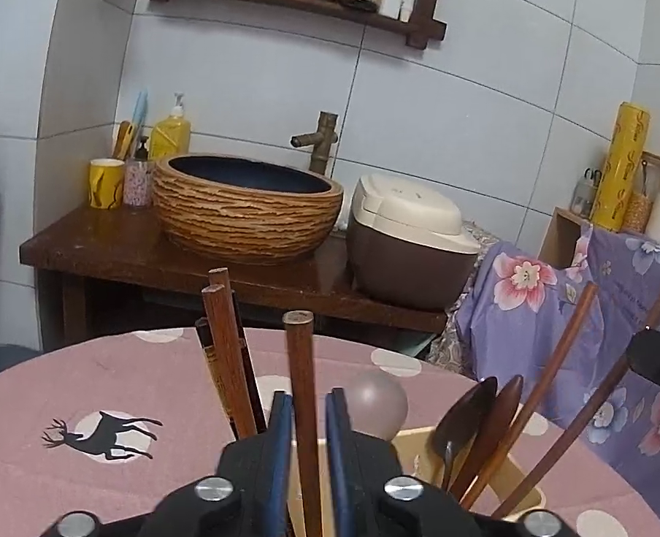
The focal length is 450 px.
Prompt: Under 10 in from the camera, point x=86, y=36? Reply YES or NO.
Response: NO

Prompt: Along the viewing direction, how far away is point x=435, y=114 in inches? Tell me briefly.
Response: About 43.8 in from the camera.

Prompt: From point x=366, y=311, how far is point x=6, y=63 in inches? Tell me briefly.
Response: Around 31.6 in.

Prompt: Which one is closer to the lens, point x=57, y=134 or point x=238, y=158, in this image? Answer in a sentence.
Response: That's point x=57, y=134.

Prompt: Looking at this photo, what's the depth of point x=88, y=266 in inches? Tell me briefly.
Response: 26.9 in from the camera.

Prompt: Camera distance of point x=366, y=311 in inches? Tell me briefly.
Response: Roughly 30.0 in.

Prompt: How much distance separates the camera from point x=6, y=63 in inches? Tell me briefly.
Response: 23.3 in or so.

